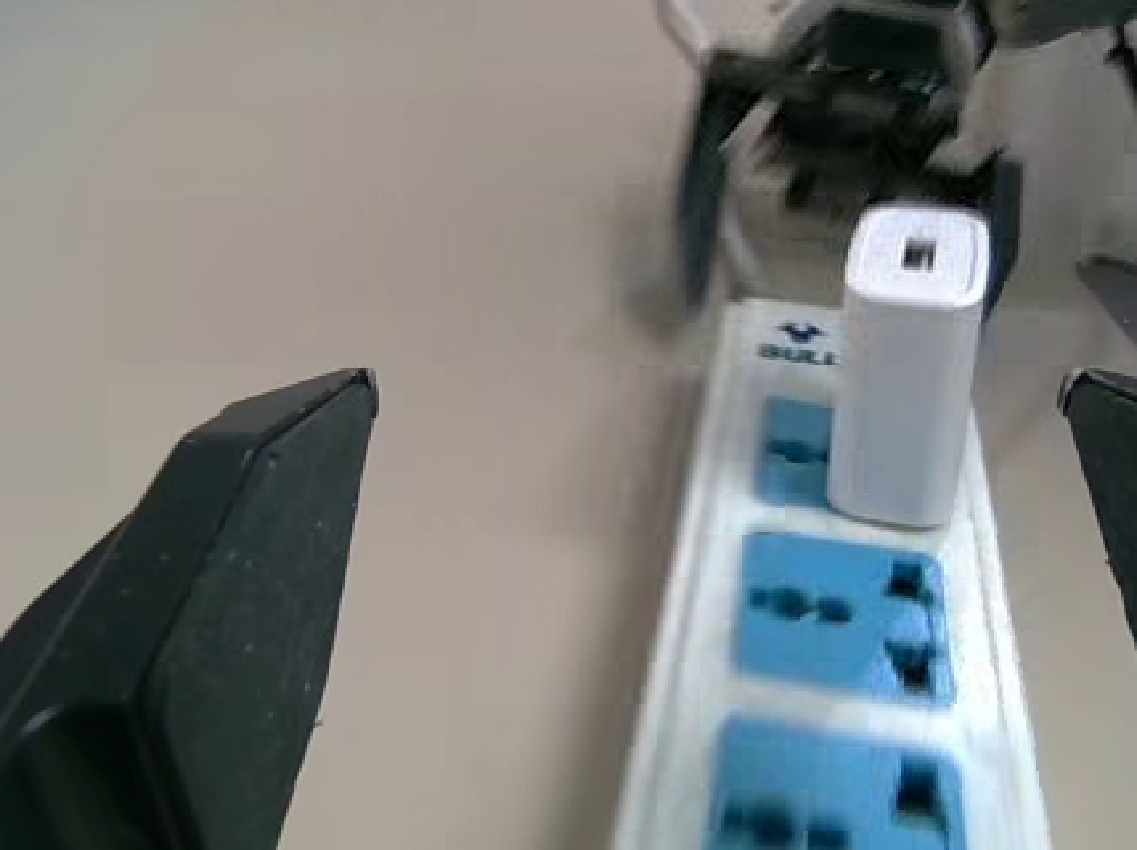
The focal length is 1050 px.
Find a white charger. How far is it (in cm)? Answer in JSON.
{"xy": [913, 366], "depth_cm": 18.8}
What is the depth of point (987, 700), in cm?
16.6
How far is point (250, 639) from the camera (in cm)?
7.2
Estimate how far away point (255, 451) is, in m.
0.076
